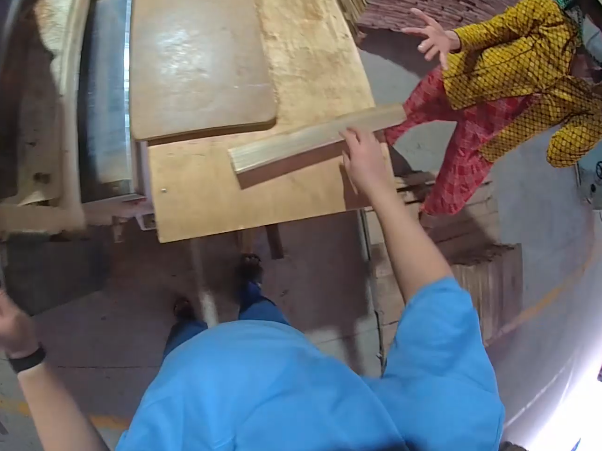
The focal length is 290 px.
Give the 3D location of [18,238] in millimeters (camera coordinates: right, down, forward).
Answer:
(-364, 16, 239)

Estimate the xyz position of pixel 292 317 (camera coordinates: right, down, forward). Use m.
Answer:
(-0.033, 0.490, 1.491)

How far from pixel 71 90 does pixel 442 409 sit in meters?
0.795

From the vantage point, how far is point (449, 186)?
40.72 inches

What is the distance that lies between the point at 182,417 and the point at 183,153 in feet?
1.777

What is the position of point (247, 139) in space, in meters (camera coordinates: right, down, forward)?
(-0.123, -0.205, 0.654)

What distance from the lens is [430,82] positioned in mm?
886

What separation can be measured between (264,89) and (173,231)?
40.1 cm

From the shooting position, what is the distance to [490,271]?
4.797ft

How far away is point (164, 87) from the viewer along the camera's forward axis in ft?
1.878

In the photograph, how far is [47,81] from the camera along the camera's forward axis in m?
0.365

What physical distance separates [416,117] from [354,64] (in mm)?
482

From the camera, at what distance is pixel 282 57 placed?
679 mm

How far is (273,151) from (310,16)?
484 millimetres

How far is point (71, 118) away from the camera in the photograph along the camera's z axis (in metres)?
0.424

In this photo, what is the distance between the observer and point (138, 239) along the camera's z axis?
1.248 metres

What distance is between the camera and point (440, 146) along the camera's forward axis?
1.702m

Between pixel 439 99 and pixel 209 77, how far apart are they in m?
0.797
